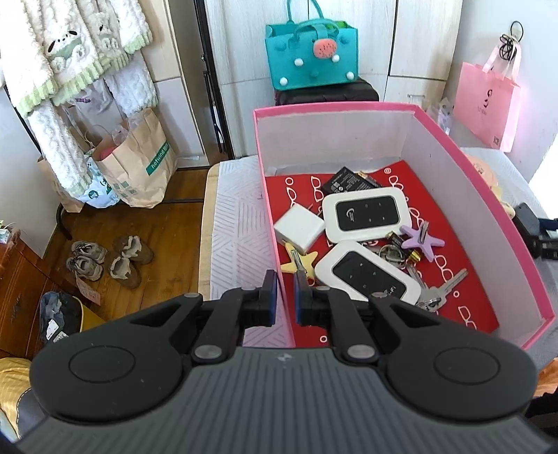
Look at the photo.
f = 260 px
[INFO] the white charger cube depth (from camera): 10.2 inches
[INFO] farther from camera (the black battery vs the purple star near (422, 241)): The black battery
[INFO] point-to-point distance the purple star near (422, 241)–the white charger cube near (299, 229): 5.1 inches
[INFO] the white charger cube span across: 1.7 inches
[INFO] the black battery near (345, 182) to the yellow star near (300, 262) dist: 4.9 inches
